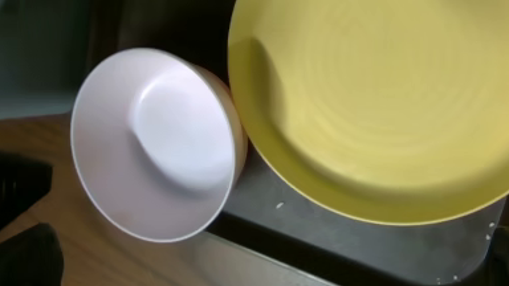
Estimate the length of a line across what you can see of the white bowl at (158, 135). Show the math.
True span ≈ 11.4 cm
Edges: (75, 106), (232, 185)
Span in pixels = √((232 - 75)² + (185 - 106)²) = 176 px
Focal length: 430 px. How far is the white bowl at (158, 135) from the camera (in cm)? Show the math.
Distance = focal length × true span / span in pixels = 430 × 11.4 / 176 = 27.9 cm
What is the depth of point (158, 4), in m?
0.299
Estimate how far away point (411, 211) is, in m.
0.242
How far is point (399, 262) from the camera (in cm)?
26.2
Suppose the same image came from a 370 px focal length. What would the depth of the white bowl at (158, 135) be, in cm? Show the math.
Distance = focal length × true span / span in pixels = 370 × 11.4 / 176 = 24.0 cm
